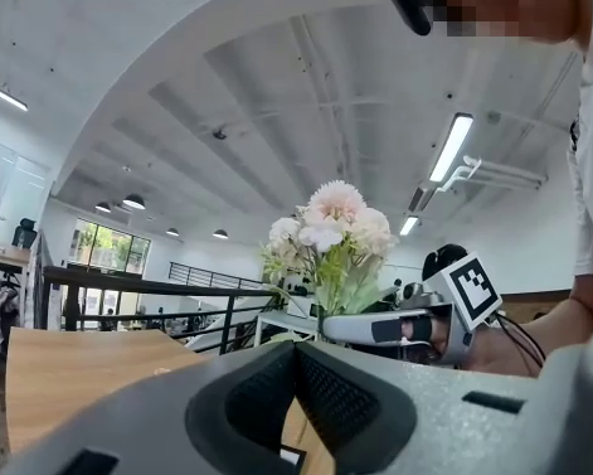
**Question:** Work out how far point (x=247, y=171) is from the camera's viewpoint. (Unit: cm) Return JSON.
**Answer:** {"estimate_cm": 469.1}

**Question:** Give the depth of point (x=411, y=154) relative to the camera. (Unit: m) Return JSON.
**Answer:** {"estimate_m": 2.793}

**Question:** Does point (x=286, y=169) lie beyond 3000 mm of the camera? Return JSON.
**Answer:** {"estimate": true}

